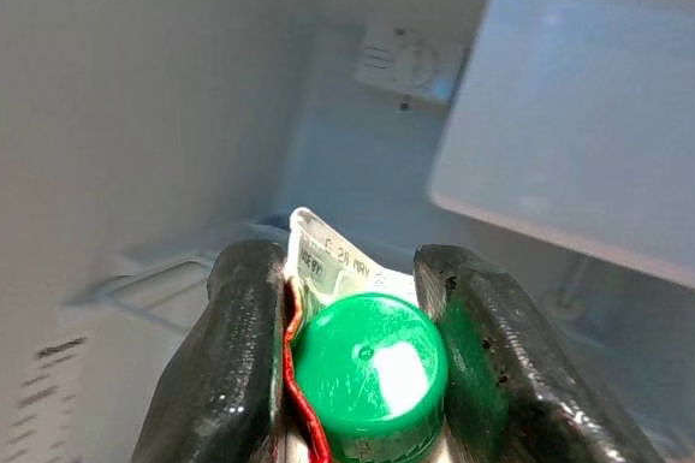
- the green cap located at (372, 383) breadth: 23mm
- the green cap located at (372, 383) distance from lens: 76mm
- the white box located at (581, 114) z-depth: 172mm
